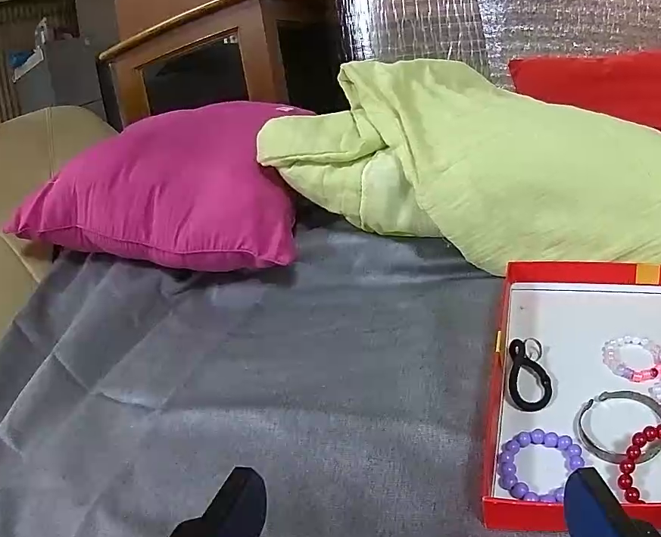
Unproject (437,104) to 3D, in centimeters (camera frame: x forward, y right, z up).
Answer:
(48.5, 11.0, 18.5)

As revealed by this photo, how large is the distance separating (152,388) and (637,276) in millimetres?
478

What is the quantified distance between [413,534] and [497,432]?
3.38 inches

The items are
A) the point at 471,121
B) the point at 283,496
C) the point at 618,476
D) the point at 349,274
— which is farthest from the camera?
the point at 349,274

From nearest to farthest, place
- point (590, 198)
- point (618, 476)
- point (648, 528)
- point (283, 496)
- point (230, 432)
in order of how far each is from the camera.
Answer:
point (648, 528) < point (618, 476) < point (283, 496) < point (230, 432) < point (590, 198)

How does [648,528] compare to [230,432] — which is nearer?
[648,528]

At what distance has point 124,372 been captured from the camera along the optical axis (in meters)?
0.47

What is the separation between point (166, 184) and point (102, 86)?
4.38 metres

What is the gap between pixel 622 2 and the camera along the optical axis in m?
0.72

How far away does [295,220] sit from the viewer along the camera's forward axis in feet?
2.00

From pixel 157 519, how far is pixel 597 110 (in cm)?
94.5

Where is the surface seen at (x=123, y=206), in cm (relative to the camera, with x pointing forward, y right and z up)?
(52.7, -25.4, 8.3)

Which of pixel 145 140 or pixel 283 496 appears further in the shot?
pixel 145 140

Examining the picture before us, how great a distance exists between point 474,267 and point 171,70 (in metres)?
0.83

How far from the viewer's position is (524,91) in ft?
2.82

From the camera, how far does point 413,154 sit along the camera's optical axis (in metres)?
0.44

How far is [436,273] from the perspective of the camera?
0.50m

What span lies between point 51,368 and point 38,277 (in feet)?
0.62

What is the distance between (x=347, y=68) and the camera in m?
0.52

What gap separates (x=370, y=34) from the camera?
3.171ft

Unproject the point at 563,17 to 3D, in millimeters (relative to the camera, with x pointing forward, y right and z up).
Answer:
(788, 448, 555)

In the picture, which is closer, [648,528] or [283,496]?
[648,528]

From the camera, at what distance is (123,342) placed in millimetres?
510
